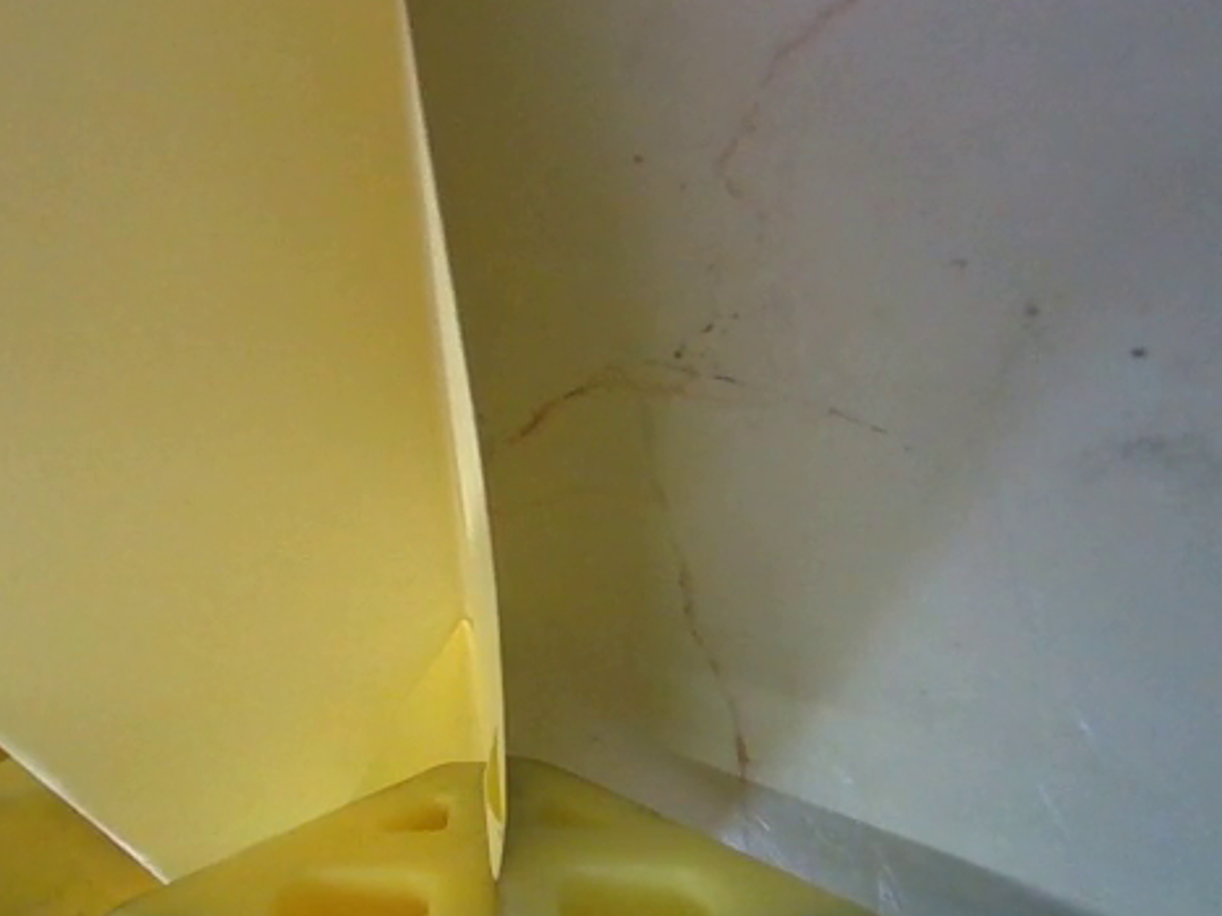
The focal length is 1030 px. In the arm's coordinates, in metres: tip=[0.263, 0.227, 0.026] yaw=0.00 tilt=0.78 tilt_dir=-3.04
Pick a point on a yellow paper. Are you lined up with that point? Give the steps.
Yellow paper: pixel (53, 331)
Where the gripper would land, going straight down: (601, 728)
Offset right in the image ≈ -0.043 m
Offset up in the image ≈ 0.038 m
Image right, in the arm's axes = (cos(yaw), sin(yaw)) = (cos(0.00), sin(0.00)) = (1.000, 0.000)
Image up, in the arm's axes = (-sin(yaw), cos(yaw)) = (0.000, 1.000)
Move = offset right × image right + offset up × image up = -0.043 × (1.000, 0.000) + 0.038 × (0.000, 1.000) = (-0.043, 0.038) m
Target = tip + move = (0.263, 0.227) + (-0.043, 0.038) = (0.220, 0.265) m
Distance to move = √((-0.043)² + 0.038²) = 0.057 m
Lined up (within 0.02 m)? 0.057 ≥ 0.02, so no
